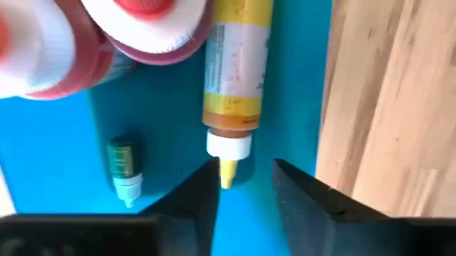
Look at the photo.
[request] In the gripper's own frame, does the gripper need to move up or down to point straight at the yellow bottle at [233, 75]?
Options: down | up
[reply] up
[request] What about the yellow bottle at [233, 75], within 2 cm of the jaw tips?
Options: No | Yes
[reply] No
